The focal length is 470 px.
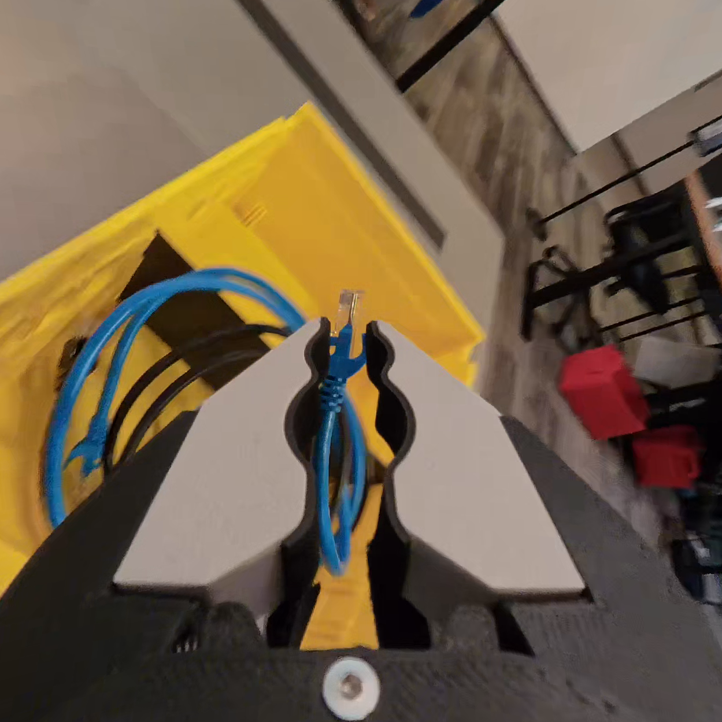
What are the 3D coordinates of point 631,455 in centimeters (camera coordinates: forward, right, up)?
(302.9, 171.7, -60.7)

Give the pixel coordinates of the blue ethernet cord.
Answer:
(327,443)

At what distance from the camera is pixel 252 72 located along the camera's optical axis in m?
0.439

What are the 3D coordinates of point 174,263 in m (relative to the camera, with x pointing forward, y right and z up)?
(0.235, -0.096, 0.050)

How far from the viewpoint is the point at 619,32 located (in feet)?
12.242

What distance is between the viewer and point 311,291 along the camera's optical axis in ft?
1.276

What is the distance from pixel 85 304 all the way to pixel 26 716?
0.213m

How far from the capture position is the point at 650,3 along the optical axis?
3565mm

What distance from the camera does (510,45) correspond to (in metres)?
4.035

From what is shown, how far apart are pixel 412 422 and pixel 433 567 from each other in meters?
0.031

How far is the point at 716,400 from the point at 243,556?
3323mm

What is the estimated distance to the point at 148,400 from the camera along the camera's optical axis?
0.268 meters

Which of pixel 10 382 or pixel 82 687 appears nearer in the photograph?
pixel 82 687

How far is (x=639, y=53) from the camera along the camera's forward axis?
12.473ft

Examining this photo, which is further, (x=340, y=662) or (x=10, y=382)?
(x=10, y=382)

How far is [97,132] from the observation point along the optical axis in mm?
305

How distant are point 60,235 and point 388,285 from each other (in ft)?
0.720
